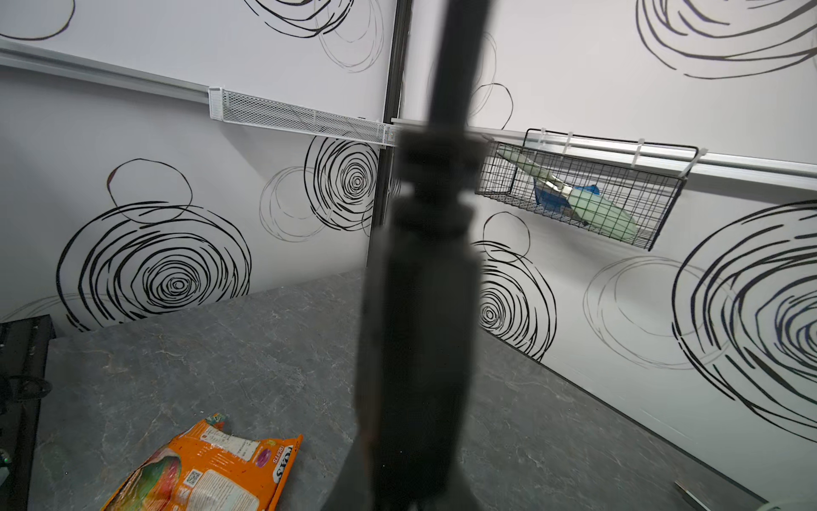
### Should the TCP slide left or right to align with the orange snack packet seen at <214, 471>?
left

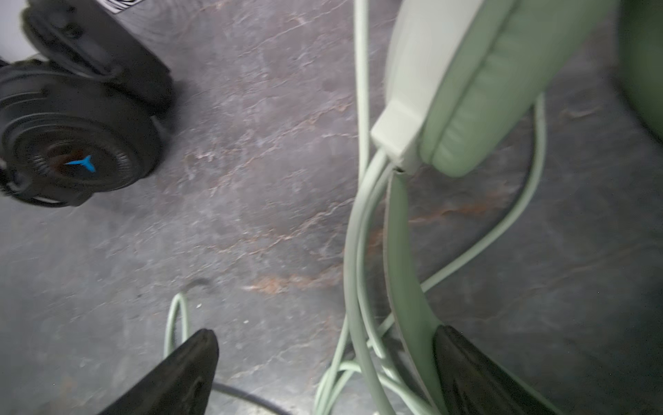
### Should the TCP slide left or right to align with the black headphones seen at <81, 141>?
left

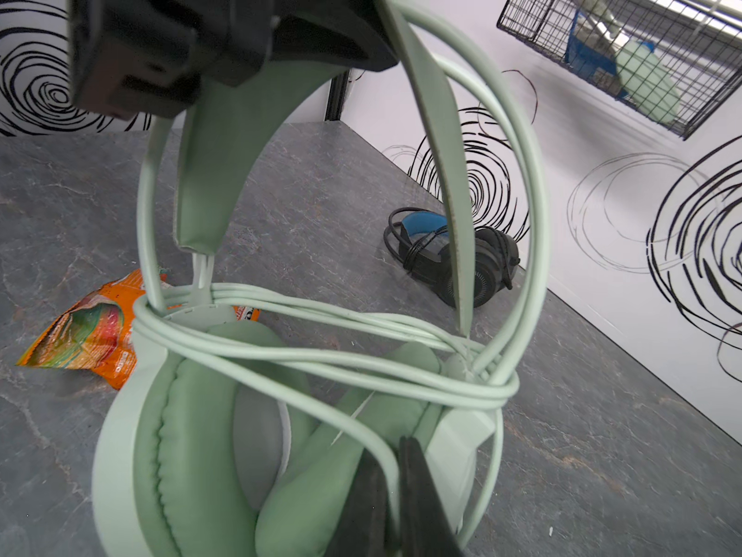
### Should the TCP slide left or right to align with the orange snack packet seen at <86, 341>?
left

